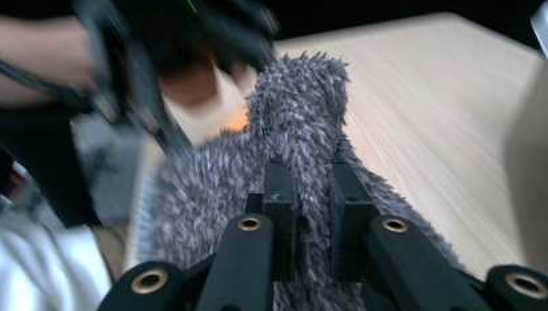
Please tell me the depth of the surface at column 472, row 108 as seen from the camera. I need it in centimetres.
35.9

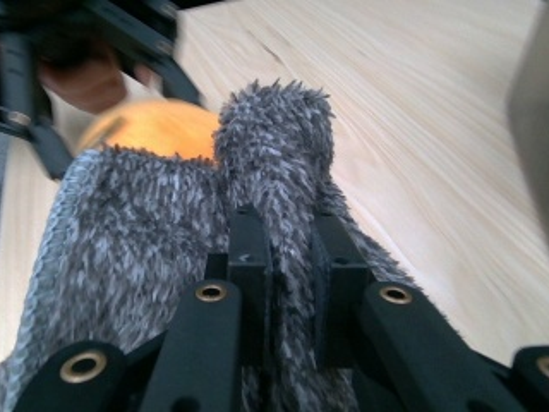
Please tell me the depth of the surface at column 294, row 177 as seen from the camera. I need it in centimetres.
10.0

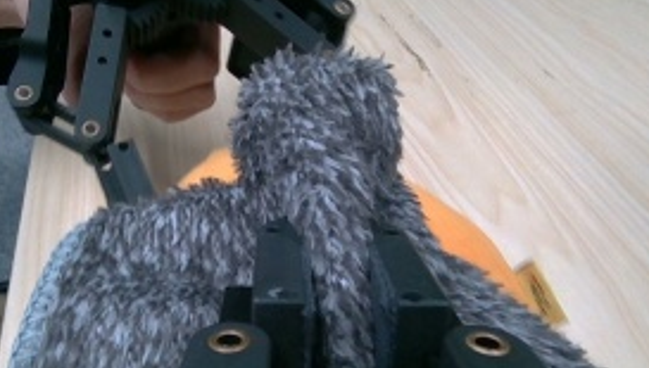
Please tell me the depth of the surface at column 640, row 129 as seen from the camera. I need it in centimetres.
33.5

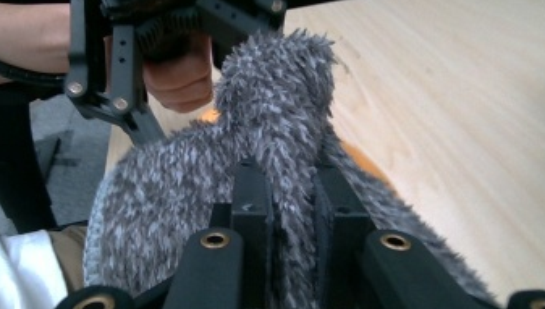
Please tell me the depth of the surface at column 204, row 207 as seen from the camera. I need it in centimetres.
8.9

